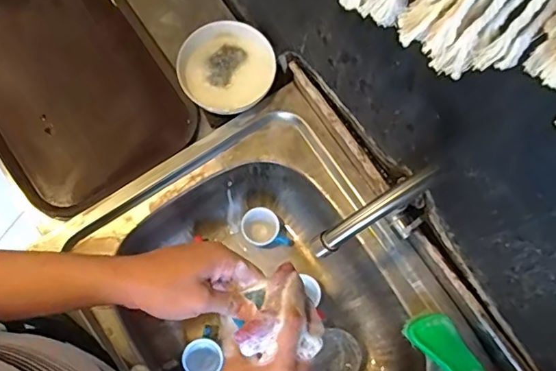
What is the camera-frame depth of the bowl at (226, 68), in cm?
79.0
